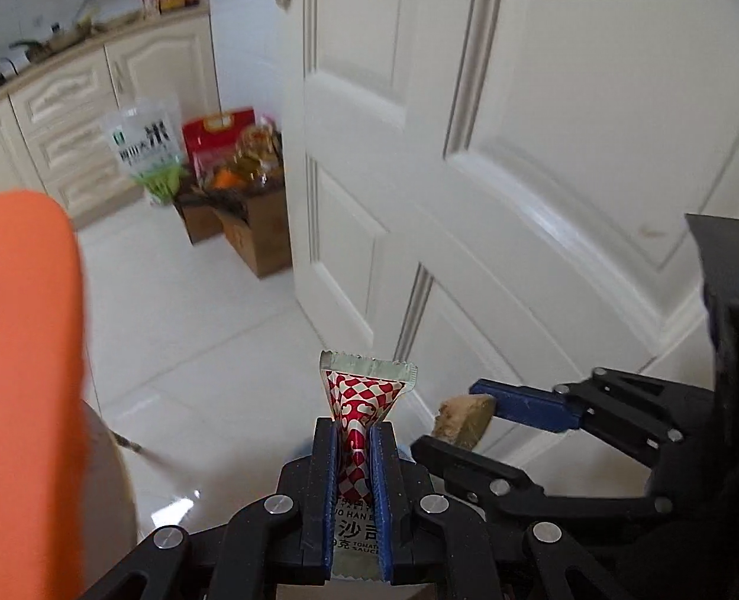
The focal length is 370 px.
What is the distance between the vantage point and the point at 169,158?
121.5 centimetres

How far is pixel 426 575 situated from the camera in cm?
6.1

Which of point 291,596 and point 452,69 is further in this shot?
point 291,596

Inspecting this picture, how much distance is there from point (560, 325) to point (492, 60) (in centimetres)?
21.4

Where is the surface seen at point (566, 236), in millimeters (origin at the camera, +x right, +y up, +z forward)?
(144, 49, 244)

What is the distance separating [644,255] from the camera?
0.20 meters

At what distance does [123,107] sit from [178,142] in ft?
0.91

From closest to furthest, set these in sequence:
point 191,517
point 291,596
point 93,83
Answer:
point 291,596, point 191,517, point 93,83

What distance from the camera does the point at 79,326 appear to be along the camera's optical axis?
146 mm

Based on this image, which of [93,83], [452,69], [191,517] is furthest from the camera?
[93,83]

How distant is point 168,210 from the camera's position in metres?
1.32

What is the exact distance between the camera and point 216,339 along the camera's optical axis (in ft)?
3.12

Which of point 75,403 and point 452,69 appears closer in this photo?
point 75,403

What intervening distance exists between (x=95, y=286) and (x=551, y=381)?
52.81 inches

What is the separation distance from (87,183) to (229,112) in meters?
0.70

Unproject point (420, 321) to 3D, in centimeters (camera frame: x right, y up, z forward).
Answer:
(7.0, -2.9, 50.7)

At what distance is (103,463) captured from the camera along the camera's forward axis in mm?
298

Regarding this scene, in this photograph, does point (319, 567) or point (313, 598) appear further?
point (313, 598)

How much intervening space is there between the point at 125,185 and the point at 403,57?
56.63 inches

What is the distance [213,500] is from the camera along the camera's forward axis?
2.214 ft

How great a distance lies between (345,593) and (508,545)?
0.74 meters

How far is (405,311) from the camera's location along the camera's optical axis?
50.9 centimetres

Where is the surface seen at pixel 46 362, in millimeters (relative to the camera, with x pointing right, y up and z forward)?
(-148, -24, 122)
